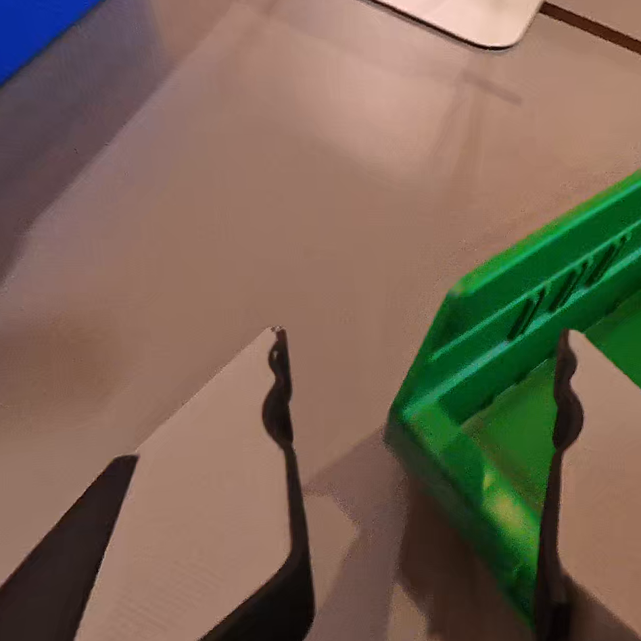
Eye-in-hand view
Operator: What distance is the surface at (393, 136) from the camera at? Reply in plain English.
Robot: 32.9 centimetres.
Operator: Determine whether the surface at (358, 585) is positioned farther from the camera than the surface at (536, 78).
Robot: No.
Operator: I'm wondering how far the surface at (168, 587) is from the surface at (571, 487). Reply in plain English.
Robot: ~5.8 centimetres
